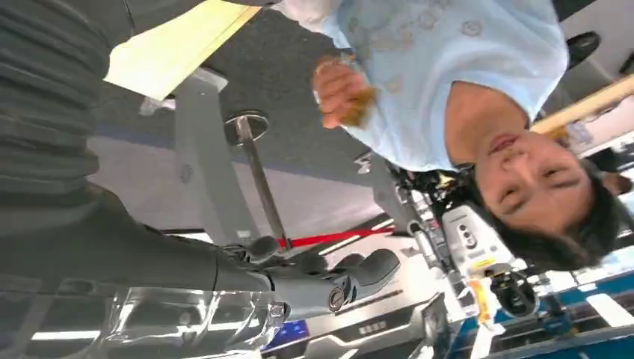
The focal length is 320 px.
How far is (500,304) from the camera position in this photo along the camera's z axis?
5.850ft

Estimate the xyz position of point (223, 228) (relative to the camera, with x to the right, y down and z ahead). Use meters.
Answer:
(-0.372, 0.183, 1.278)

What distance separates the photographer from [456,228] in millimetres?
1778

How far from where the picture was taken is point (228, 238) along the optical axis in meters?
1.272

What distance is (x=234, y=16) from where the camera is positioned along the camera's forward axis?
0.525 metres

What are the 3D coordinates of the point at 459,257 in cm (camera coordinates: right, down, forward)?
(78.0, 41.4, 176.7)

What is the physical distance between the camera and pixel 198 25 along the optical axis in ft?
1.695

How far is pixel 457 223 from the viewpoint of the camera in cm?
177.7

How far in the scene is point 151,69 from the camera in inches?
22.20

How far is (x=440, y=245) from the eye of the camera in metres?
1.976

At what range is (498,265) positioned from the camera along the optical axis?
167.3cm

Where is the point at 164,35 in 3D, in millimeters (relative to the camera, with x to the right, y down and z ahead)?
(-243, -234, 512)
